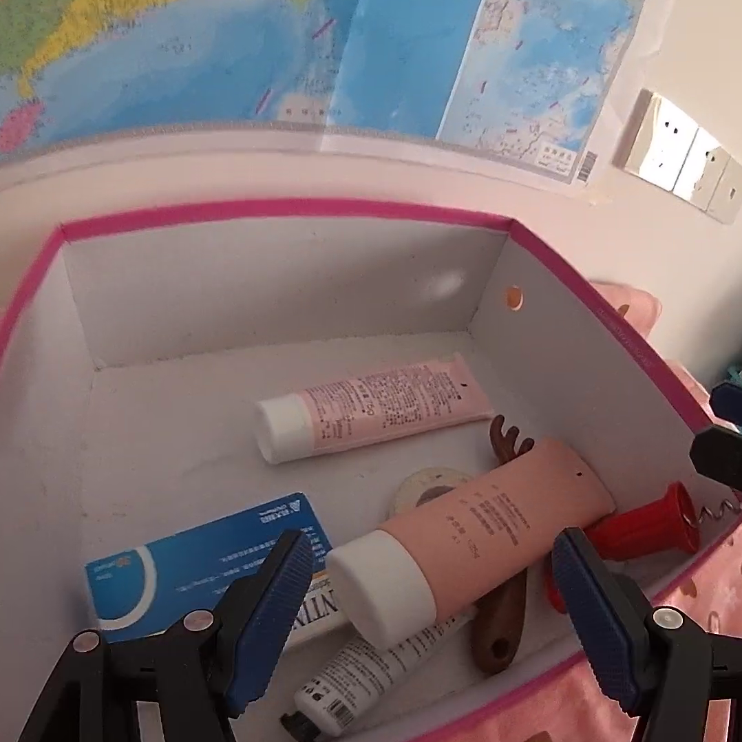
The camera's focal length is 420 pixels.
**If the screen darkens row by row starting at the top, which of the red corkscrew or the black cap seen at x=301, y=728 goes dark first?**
the red corkscrew

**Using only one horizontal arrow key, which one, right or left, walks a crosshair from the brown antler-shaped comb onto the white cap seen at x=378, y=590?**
left

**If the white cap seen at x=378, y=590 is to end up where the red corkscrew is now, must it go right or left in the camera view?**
right

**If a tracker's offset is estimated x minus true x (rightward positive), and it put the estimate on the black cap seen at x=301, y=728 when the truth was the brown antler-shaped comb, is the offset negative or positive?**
negative

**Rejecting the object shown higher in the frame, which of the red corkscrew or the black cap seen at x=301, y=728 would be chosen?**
the black cap

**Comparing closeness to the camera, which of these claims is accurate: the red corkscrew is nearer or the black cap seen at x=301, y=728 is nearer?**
the black cap is nearer

